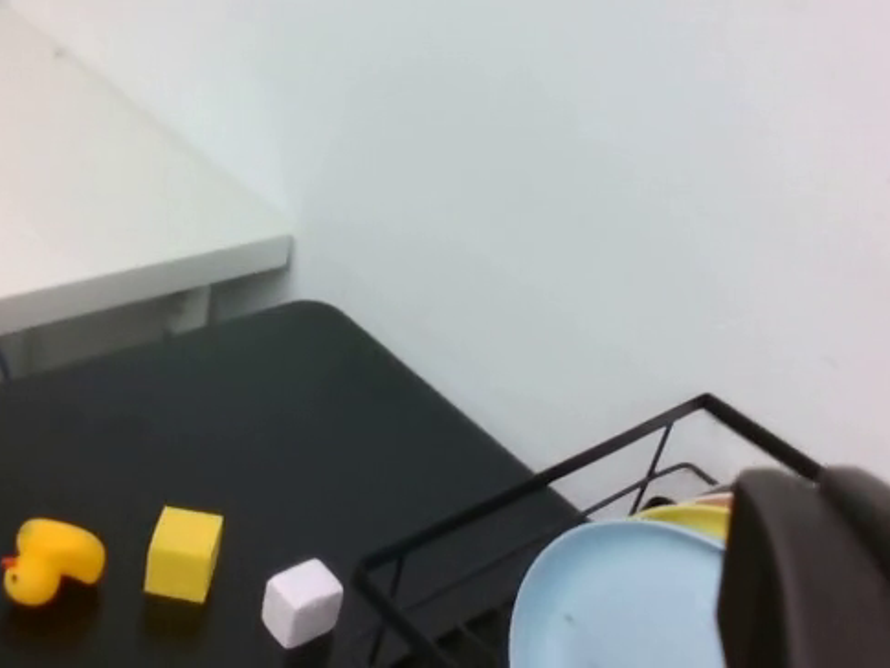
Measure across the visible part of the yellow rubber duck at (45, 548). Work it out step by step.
Actual size: about 3.6 cm
Edge pixels: (33, 520), (60, 581)
Size in the image = sqrt((60 - 33)^2 + (581 - 520)^2) = 67 px
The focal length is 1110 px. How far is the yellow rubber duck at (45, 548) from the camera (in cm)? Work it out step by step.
Depth = focal length * actual size / size in the image = 1110 * 3.6 / 67 = 59.6 cm
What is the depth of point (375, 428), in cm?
76.8
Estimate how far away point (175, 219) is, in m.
0.983
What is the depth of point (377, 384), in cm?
80.7
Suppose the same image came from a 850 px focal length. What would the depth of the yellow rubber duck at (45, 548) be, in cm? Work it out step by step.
Depth = focal length * actual size / size in the image = 850 * 3.6 / 67 = 45.7 cm
